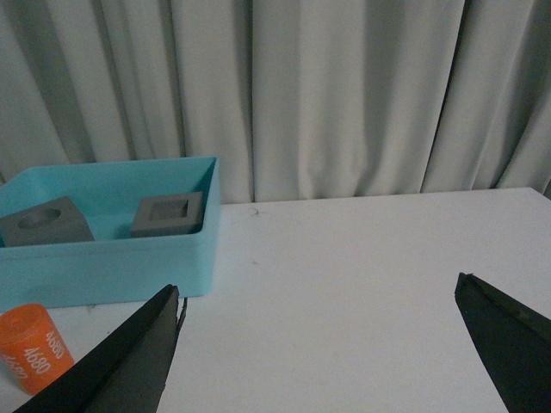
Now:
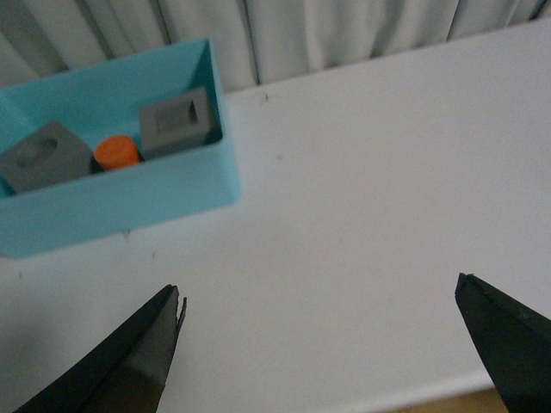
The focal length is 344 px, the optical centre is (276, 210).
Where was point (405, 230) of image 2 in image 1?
[359, 348]
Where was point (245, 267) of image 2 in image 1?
[195, 359]
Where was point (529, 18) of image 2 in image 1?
[489, 187]
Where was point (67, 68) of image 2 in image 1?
[95, 161]
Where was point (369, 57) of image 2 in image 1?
[353, 195]
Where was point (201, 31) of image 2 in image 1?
[211, 152]
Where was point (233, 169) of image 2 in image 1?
[207, 262]
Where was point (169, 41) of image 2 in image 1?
[184, 156]
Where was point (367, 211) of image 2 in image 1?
[325, 324]
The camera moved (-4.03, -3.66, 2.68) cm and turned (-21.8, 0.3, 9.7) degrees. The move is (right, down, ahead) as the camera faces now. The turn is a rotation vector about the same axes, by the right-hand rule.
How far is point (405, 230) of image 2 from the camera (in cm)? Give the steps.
In image 1: (359, 348)
Lens distortion: small
Corrected for the turn = (359, 348) rotated by (21.8, -0.3, -9.7) degrees = (362, 196)
Shift in x = 362 - 405 = -43 px
Pixels from centre = 362 - 276 = 86 px
Depth = (focal length · move right - pixels from centre · move ahead) / shift = (344 · (-4.03) - 86 · 2.68) / (-43) = (-1386.32 - 230.48) / (-43) = -1616.8 / (-43) = 37.6 cm
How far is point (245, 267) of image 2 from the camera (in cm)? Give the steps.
In image 1: (195, 359)
Lens distortion: small
Corrected for the turn = (195, 359) rotated by (21.8, -0.3, -9.7) degrees = (214, 231)
Shift in y = 231 - 267 = -36 px
Pixels from centre = 231 - 210 = 21 px
Depth = (focal length · move down - pixels from centre · move ahead) / shift = (344 · (-3.66) - 21 · 2.68) / (-36) = (-1259.04 - 56.28) / (-36) = -1315.32 / (-36) = 36.5 cm
